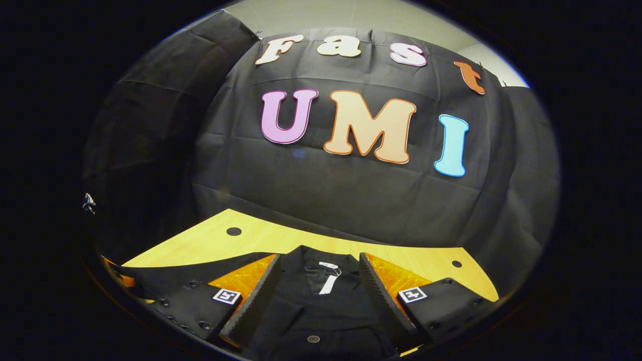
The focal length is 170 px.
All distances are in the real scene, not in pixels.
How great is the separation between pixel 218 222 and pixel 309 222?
0.411 metres

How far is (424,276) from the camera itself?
0.377 metres

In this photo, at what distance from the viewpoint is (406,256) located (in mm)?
494

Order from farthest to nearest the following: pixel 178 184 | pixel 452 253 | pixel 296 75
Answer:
1. pixel 178 184
2. pixel 296 75
3. pixel 452 253

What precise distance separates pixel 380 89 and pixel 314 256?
77.9 cm

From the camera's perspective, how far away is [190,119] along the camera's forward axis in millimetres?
650

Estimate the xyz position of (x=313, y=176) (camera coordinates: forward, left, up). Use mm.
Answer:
(710, 16, 97)

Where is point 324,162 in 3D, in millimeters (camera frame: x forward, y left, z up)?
(683, -29, 161)

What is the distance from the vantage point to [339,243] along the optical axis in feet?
1.840

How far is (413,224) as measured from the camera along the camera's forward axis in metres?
0.633

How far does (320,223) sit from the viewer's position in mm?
754

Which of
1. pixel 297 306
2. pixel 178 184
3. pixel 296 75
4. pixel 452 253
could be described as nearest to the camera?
pixel 297 306

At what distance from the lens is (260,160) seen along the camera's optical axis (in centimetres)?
75.6

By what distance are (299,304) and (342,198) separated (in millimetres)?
513

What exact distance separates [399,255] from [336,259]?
251 mm

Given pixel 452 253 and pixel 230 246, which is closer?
pixel 230 246

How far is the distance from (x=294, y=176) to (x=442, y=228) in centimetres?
75.1

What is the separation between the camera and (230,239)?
0.460 m

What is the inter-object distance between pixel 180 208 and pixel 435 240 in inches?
58.88

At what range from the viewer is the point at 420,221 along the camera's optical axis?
62.1 centimetres

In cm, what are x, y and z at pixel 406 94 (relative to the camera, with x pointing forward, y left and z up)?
(50.5, -38.4, 50.1)

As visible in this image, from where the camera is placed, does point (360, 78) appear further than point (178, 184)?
No
